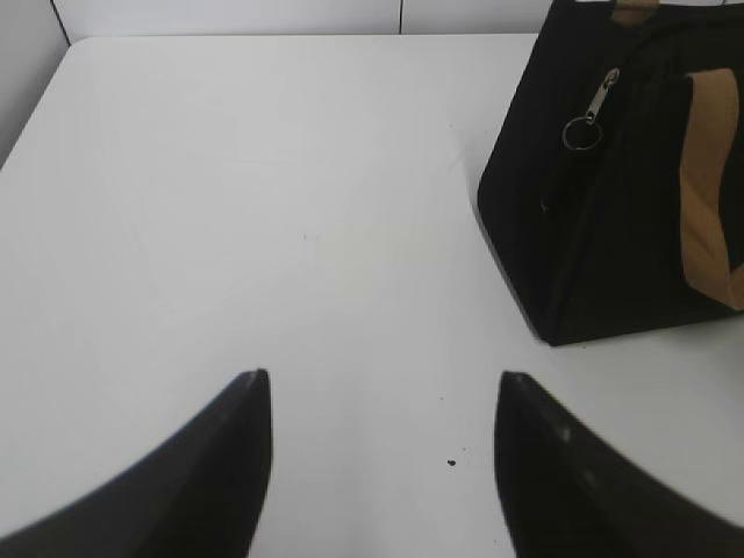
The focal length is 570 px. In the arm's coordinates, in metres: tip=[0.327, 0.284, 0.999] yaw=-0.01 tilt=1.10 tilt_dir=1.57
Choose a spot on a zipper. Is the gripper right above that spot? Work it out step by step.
Zipper: at (593, 111)
Spot straight below the gripper: below the picture
Offset right in the picture: about 0.126 m
Offset up in the picture: about 0.239 m
Picture right, in the arm's axes = (cos(yaw), sin(yaw)) = (cos(-0.01), sin(-0.01)) = (1.000, -0.010)
Picture up, in the arm's axes = (-sin(yaw), cos(yaw)) = (0.010, 1.000)
Move = offset right * picture right + offset up * picture up = 0.126 * (1.000, -0.010) + 0.239 * (0.010, 1.000) = (0.128, 0.238) m
Goal = tip + move = (0.327, 0.284) + (0.128, 0.238) = (0.455, 0.522) m
Length of the move = sqrt(0.128^2 + 0.238^2) = 0.270 m
Lined up (within 0.02 m)? 0.270 >= 0.02, so no
